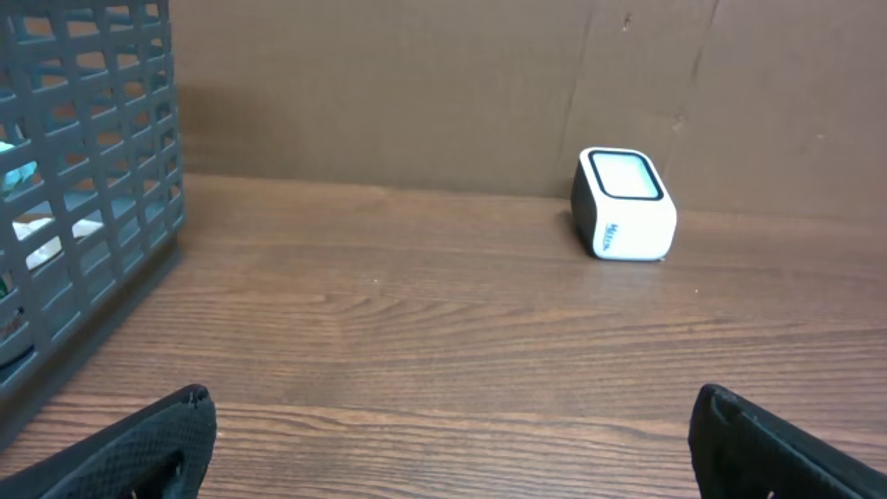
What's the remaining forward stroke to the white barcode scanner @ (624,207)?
approx. 36.8cm
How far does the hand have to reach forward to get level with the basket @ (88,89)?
approx. 20.6cm
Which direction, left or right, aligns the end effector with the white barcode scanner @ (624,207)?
right
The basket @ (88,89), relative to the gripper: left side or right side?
left
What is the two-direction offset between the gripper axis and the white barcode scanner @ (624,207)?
18.6cm right; 9.3cm down
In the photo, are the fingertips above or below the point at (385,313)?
below
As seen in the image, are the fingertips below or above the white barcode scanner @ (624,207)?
below
